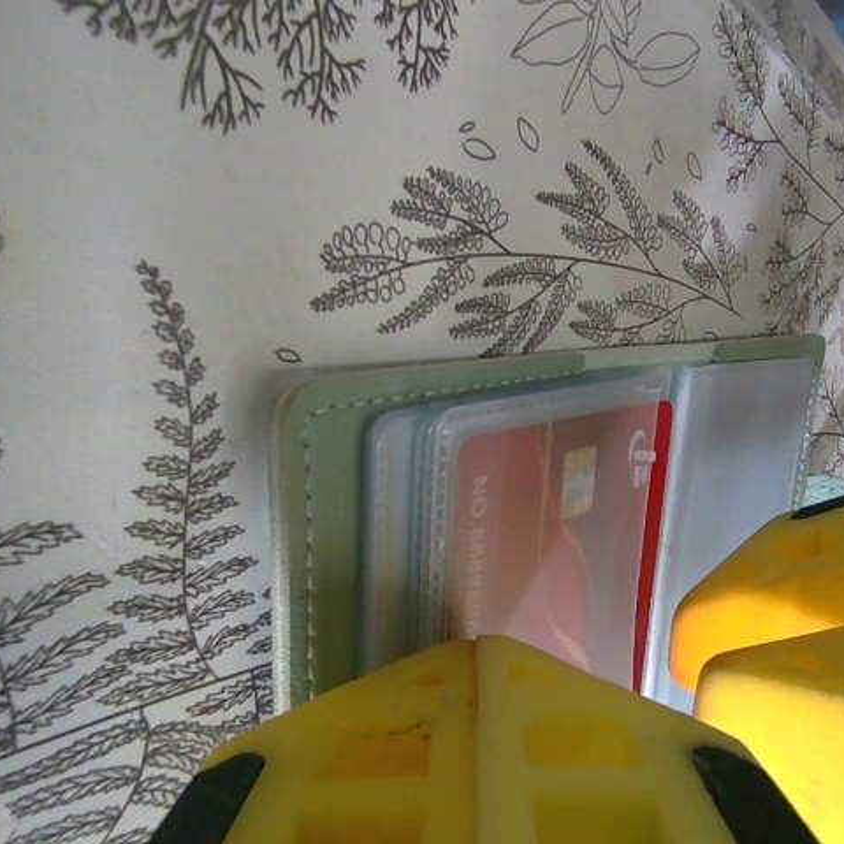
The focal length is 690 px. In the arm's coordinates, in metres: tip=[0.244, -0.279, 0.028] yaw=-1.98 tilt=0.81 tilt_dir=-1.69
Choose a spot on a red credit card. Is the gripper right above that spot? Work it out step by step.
Red credit card: at (551, 493)
Where the gripper would land: (411, 635)
Gap right in the picture ≈ 0.018 m
Gap up in the picture ≈ 0.021 m
Picture right, in the arm's axes = (cos(yaw), sin(yaw)) = (cos(-1.98), sin(-1.98)) = (-0.398, -0.917)
Picture up, in the arm's axes = (-sin(yaw), cos(yaw)) = (0.917, -0.398)
Move = gap right · picture right + gap up · picture up = 0.018 · (-0.398, -0.917) + 0.021 · (0.917, -0.398) = (0.012, -0.025) m
Target = tip + move = (0.244, -0.279) + (0.012, -0.025) = (0.256, -0.304) m
Distance to move = √(0.012² + (-0.025)²) = 0.028 m
Lined up (within 0.02 m)? 0.028 ≥ 0.02, so no
